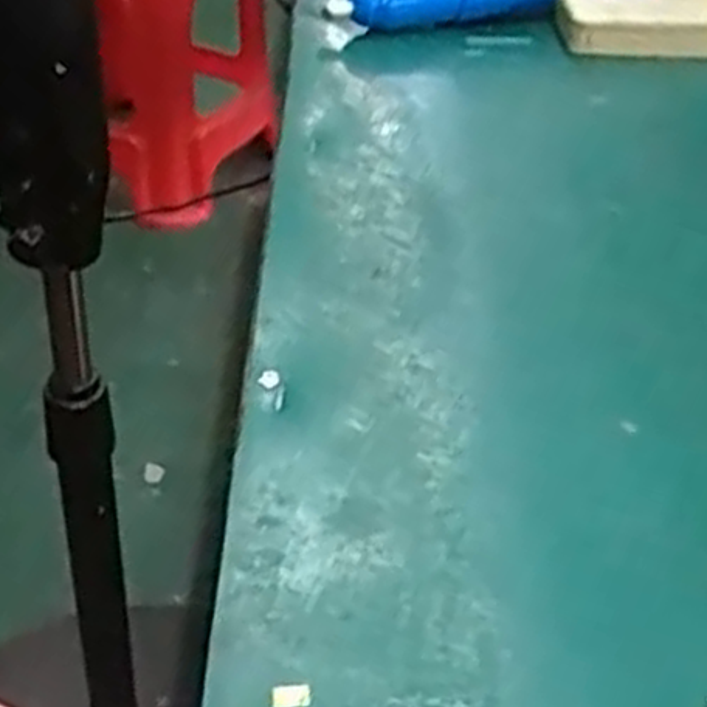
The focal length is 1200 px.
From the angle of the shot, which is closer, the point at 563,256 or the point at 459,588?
the point at 459,588

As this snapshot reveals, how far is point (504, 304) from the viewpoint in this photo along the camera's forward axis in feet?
1.29

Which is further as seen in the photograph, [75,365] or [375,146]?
[75,365]

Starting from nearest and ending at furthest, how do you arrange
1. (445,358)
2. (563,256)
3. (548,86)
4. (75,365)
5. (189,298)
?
(445,358) → (563,256) → (548,86) → (75,365) → (189,298)

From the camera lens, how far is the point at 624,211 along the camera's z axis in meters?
0.44

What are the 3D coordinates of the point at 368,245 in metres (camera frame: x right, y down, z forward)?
(0.005, -0.037, 0.410)

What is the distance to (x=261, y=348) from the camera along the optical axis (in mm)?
358

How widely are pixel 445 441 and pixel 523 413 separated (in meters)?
0.03

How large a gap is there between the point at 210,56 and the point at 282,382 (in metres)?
1.97

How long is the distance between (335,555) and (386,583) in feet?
0.05

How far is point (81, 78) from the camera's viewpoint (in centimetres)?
67.0

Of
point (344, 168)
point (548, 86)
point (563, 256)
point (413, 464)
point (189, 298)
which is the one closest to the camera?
point (413, 464)

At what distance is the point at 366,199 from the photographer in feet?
1.44

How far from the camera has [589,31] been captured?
55.2cm

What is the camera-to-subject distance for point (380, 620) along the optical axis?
0.28 metres

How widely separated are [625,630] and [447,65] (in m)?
0.35

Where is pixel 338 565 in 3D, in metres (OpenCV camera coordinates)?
(-0.003, 0.050, 0.288)

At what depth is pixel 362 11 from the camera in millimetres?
576

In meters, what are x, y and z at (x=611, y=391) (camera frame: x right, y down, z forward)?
(0.076, 0.011, 0.355)

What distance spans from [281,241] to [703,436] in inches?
6.04

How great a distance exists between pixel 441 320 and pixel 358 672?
14.8 centimetres

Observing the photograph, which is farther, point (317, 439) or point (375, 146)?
point (375, 146)

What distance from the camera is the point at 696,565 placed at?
0.29 m
